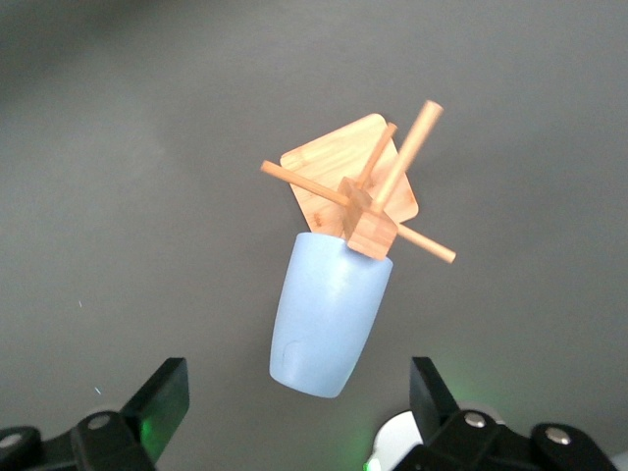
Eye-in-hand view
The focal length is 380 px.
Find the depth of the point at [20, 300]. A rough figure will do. Around 62 centimetres
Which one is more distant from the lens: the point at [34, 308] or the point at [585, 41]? The point at [34, 308]
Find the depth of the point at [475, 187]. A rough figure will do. Around 56 centimetres
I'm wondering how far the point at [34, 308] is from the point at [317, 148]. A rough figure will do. Around 53 centimetres
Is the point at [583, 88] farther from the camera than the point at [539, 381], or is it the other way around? The point at [539, 381]
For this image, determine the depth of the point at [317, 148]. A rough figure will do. Around 54 centimetres
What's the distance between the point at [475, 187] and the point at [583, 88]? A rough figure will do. Around 19 centimetres
